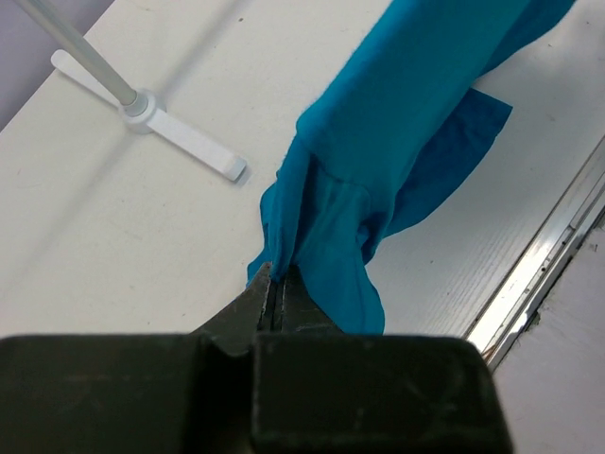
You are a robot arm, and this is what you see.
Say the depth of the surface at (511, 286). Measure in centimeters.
It's roughly 39.5 cm from the lens.
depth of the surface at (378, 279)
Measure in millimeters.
The surface at (378, 279) sits about 422 mm away.
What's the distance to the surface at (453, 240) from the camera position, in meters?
About 0.416 m.
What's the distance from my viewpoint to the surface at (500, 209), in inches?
I'd estimate 16.3 in.
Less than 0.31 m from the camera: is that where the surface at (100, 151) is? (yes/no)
No.
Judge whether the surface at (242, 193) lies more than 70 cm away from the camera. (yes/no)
No.
